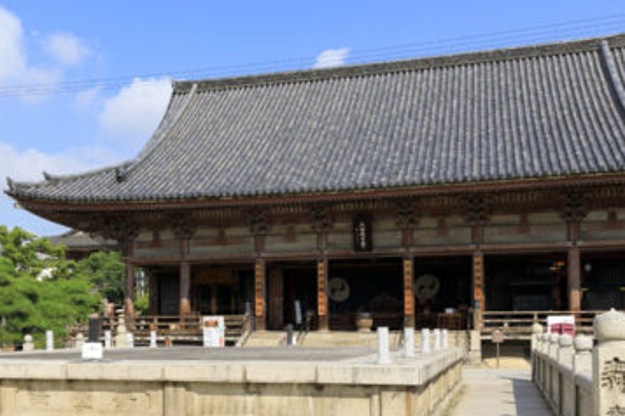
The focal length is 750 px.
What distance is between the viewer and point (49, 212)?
28436mm

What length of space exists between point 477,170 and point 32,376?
18.6 meters

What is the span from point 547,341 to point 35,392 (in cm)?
1199

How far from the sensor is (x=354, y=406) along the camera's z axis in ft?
32.8

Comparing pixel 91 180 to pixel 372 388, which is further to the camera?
pixel 91 180

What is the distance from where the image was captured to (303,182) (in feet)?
89.9

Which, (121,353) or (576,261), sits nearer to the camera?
(121,353)

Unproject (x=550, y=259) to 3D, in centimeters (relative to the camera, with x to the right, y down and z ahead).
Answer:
(872, 206, 3012)

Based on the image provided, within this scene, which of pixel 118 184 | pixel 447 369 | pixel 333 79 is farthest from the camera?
pixel 333 79

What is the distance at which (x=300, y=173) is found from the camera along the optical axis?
92.7 ft

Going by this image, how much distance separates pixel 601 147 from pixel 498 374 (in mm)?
8787

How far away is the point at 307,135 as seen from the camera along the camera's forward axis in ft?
104

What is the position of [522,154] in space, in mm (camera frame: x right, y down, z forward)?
(6845, -1679, 27164)

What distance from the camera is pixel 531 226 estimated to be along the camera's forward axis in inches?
1066

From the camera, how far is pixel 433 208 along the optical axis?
27.4 metres

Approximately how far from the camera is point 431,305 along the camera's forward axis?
31386mm

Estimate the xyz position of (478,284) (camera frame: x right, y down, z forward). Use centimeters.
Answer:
(545, 265, 2656)

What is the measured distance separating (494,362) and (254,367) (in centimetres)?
1740

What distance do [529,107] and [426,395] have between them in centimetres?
2158

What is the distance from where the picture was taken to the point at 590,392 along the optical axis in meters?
8.36

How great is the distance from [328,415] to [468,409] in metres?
5.48

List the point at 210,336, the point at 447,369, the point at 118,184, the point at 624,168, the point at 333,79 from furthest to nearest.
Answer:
the point at 333,79, the point at 118,184, the point at 624,168, the point at 210,336, the point at 447,369
